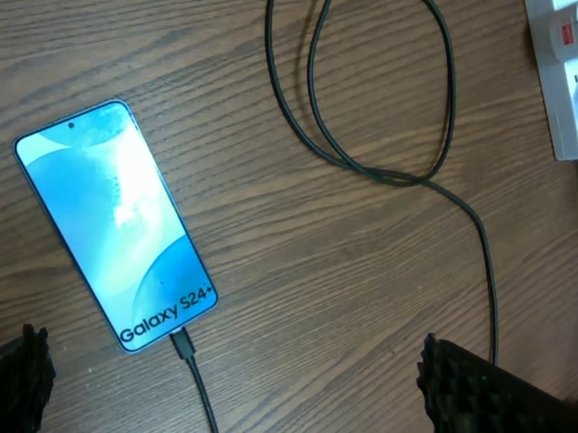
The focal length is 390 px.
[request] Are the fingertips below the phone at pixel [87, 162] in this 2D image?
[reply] Yes.
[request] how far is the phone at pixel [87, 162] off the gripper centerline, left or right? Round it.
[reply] Best guess: 10 cm left.
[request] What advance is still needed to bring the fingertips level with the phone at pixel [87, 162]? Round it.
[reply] 17 cm or so.
